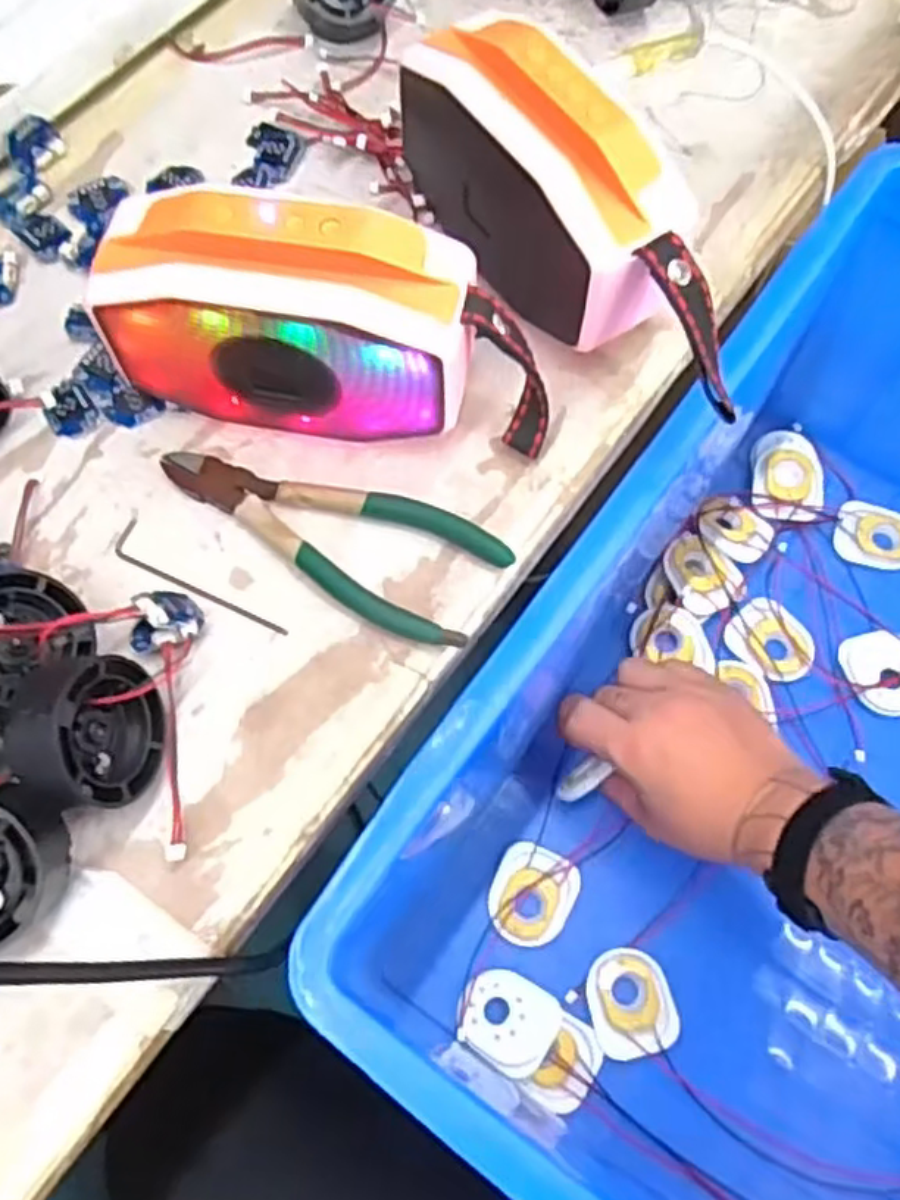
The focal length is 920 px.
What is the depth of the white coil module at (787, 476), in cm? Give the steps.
Edge pixels: (787, 430), (787, 522)
Physical span parallel to the image plane ≈ 6.7 cm
Span in the image = 522 - 430 = 92 px
Distance = focal length · physical span / span in the image = 920 · 6.7 / 92 = 67.0 cm
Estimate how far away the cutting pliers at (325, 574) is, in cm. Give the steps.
Edge pixels: (185, 493), (467, 635)
Physical span parallel to the image plane ≈ 13.2 cm
Span in the image = √((467 - 185)² + (635 - 493)²) = 316 px
Distance = focal length · physical span / span in the image = 920 · 13.2 / 316 = 38.4 cm
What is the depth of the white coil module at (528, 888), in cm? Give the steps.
Edge pixels: (553, 852), (509, 943)
Physical span parallel to the image plane ≈ 6.2 cm
Span in the image = √((553 - 509)² + (943 - 852)²) = 101 px
Distance = focal length · physical span / span in the image = 920 · 6.2 / 101 = 56.5 cm
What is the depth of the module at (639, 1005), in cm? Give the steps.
Edge pixels: (612, 950), (646, 1057)
Physical span parallel to the image plane ≈ 6.6 cm
Span in the image = √((646 - 612)² + (1057 - 950)²) = 112 px
Distance = focal length · physical span / span in the image = 920 · 6.6 / 112 = 54.2 cm
